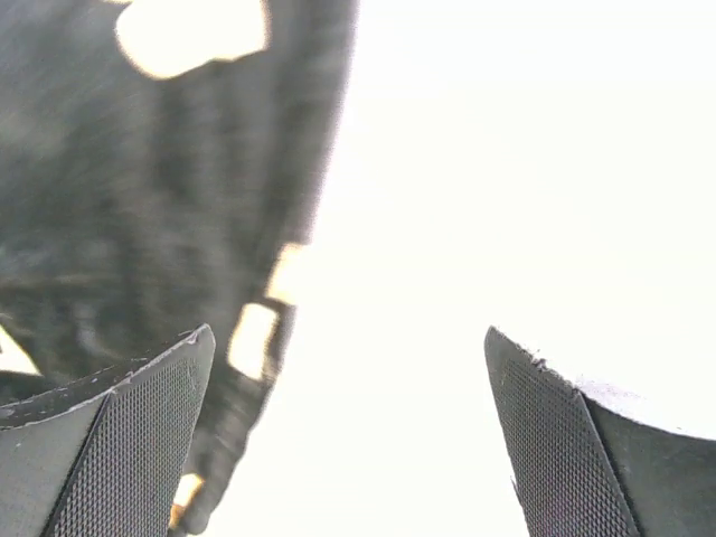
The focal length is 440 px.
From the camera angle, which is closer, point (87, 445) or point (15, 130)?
point (87, 445)

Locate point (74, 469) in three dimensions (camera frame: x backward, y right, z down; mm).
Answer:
(-75, -49, 34)

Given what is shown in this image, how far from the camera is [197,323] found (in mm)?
280

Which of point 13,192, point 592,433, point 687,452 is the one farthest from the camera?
point 13,192

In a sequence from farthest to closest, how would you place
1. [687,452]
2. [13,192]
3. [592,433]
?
[13,192] → [592,433] → [687,452]

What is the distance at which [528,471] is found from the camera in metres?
0.11

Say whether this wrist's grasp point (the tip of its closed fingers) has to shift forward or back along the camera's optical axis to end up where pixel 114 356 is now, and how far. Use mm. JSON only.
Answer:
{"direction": "forward", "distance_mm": 117}

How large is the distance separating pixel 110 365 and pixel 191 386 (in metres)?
0.17

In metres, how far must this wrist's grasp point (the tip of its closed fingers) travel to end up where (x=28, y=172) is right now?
0.24

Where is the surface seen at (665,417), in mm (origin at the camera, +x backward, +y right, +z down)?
(-78, 55, 26)

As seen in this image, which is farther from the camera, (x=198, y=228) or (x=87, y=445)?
(x=198, y=228)

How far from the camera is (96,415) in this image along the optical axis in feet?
0.27

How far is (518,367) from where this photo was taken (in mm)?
119

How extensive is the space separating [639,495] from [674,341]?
30.6cm

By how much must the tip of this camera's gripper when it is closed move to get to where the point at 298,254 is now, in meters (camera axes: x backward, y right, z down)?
(-0.164, -0.039, -0.033)

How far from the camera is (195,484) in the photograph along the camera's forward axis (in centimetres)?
30.4

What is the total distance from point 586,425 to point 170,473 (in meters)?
0.10

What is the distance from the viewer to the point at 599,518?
8.1 cm

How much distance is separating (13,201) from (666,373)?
44.7 centimetres

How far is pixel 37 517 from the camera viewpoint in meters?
0.07

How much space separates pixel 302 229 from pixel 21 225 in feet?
0.56

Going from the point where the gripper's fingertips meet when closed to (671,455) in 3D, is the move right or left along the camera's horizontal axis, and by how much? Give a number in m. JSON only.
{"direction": "right", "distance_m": 0.049}

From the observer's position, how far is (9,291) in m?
0.26

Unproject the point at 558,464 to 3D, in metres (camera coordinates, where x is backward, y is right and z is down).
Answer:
(-0.096, 0.044, 0.043)

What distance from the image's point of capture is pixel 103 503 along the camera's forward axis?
0.08 metres

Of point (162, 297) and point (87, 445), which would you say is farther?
point (162, 297)
